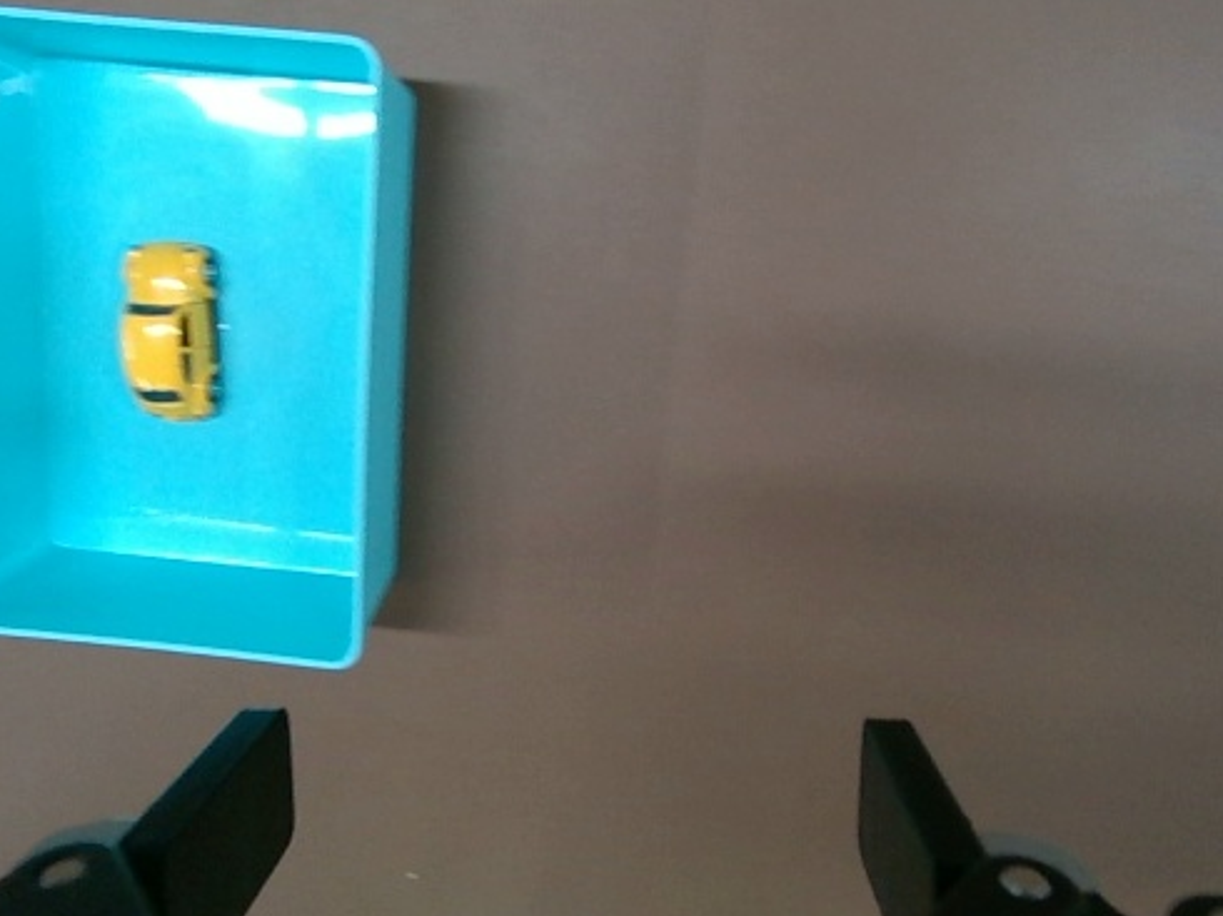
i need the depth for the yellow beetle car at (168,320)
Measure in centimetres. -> Roughly 54.9 centimetres from the viewpoint.
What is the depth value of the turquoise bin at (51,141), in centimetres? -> Somewhere near 55.8 centimetres.
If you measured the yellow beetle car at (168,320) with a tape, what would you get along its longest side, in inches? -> I'd guess 4.0 inches.
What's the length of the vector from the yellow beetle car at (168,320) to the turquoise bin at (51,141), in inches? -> I'd say 5.1 inches.
